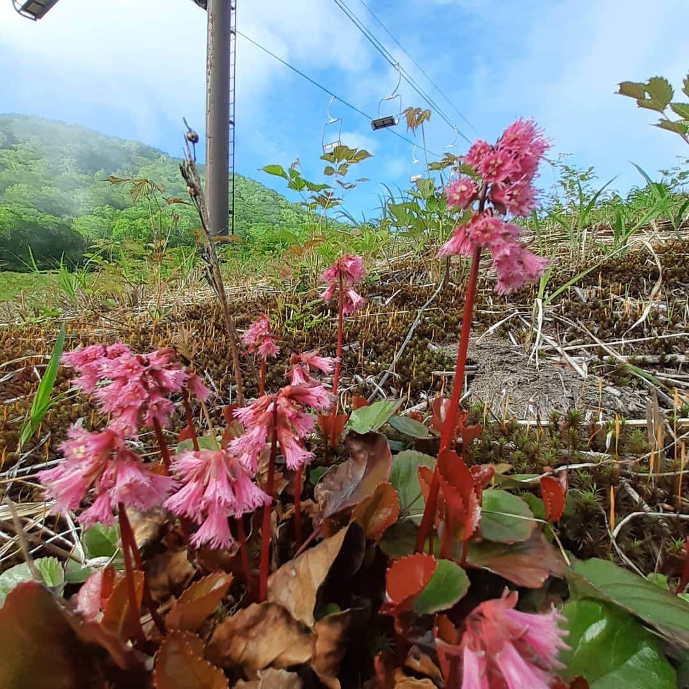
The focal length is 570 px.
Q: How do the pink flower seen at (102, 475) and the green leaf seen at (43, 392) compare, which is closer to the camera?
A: It's the pink flower.
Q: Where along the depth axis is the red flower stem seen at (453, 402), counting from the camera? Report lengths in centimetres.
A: Approximately 17.3 centimetres.
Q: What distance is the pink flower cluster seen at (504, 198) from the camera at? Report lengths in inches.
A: The camera is 6.6 inches from the pink flower cluster seen at (504, 198).
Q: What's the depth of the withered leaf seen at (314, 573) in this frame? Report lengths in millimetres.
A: I'd estimate 180 millimetres.
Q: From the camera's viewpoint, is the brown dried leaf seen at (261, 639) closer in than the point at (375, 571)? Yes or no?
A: yes
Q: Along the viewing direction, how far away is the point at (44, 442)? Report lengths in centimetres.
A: Approximately 31.0 centimetres.
